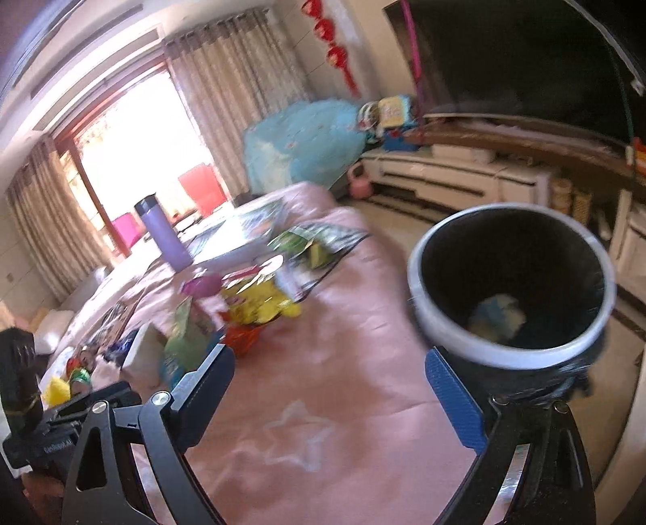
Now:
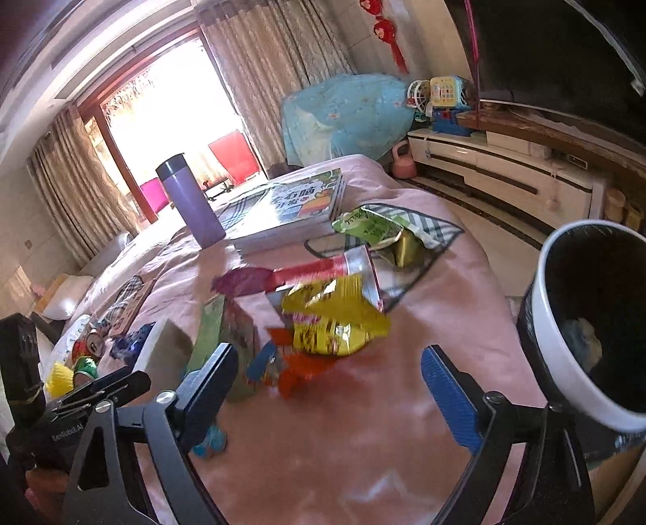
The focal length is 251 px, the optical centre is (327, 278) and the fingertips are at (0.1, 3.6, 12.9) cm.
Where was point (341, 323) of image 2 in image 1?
[258, 301]
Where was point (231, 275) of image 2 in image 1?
[194, 282]
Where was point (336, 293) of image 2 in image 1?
[254, 284]
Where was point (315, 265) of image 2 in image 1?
[250, 271]
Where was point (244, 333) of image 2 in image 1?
[205, 324]
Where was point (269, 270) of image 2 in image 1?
[220, 277]
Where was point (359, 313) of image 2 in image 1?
[267, 294]
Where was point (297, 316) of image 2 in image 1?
[232, 300]
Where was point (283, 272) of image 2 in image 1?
[229, 279]
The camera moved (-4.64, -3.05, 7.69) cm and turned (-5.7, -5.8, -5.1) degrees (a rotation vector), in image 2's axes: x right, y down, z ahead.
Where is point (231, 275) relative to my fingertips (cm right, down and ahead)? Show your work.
In image 1: (194, 282)
Lens distortion: large, but it has little effect on this depth
Without the rotation = (194, 282) rotated by (5.7, 5.8, 5.1) degrees = (226, 247)
Disparity in y = 247 - 275 = -28 px
Pixels from centre = 247 - 278 = -31 px
Depth = (focal length * move down - pixels from centre * move ahead) / disparity = (251 * (-3.05) - (-31) * 7.69) / (-28) = (-765.55 - (-238.39)) / (-28) = -527.16 / (-28) = 18.8 cm
Right of the camera ≈ -7.6 cm
Down from the camera ≈ -0.2 cm
Offset = (right, down, depth) - fingertips = (-7.6, -0.2, 18.8) - (0.1, 3.6, 12.9) = (-7.7, -3.8, 5.9) cm
If I closed now, would that point be between the fingertips? no
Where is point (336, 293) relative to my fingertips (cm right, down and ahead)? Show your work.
In image 1: (254, 284)
Lens distortion: small
Without the rotation = (254, 284) rotated by (5.7, 5.8, 5.1) degrees = (281, 254)
Disparity in x = 281 - 336 = -55 px
Pixels from centre = 281 - 327 = -46 px
Depth = (focal length * move right - pixels from centre * move ahead) / disparity = (251 * (-4.64) - (-46) * 7.69) / (-55) = (-1164.64 - (-353.74)) / (-55) = -810.9 / (-55) = 14.7 cm
Right of the camera = (x - centre x) * depth / focal length = (336 - 327) * 14.7 / 251 = 0.5 cm
Down from the camera = (y - centre y) * depth / focal length = (293 - 278) * 14.7 / 251 = 0.9 cm
Offset = (right, down, depth) - fingertips = (0.5, 0.9, 14.7) - (0.1, 3.6, 12.9) = (0.4, -2.7, 1.8) cm
If I closed now, would that point be between the fingertips? no
